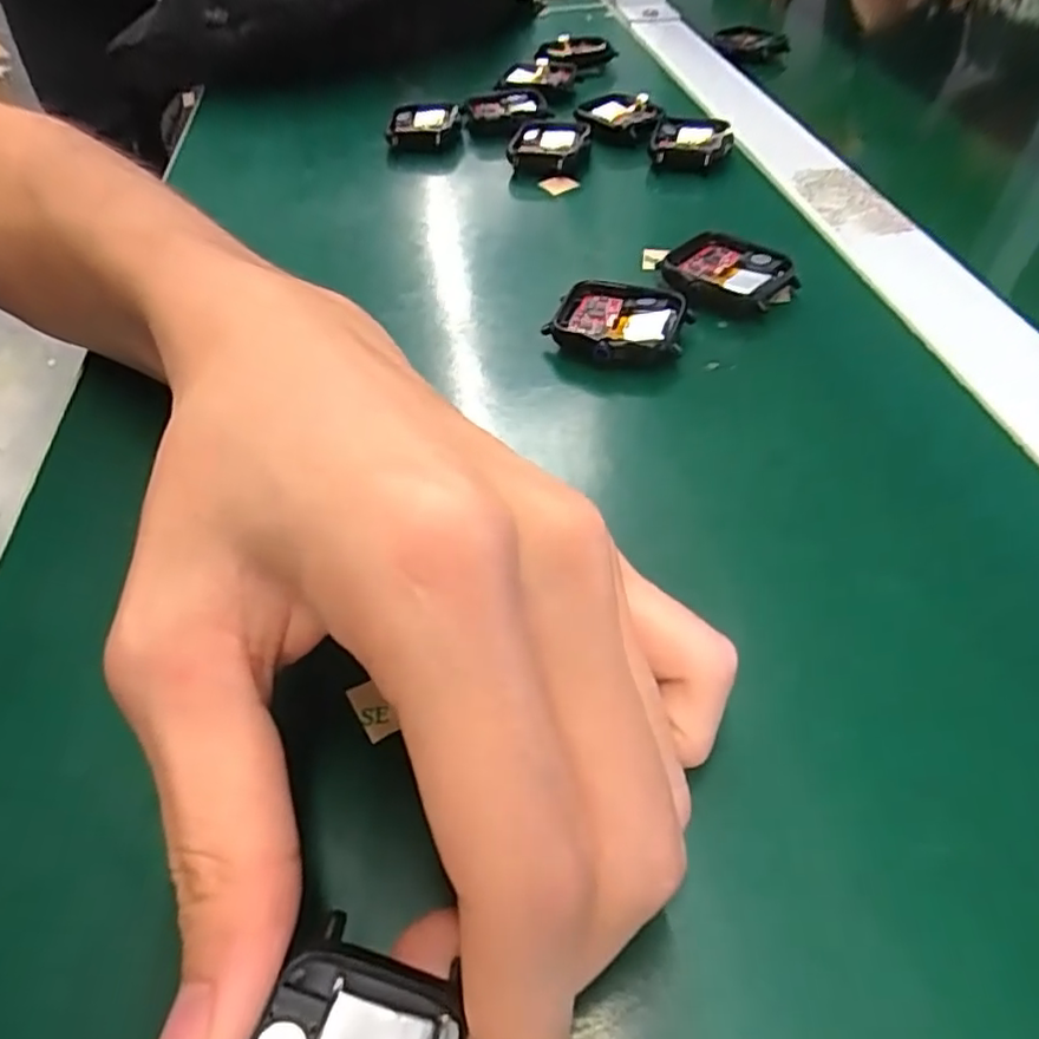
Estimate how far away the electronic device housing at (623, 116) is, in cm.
38.3
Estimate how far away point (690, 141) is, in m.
0.35
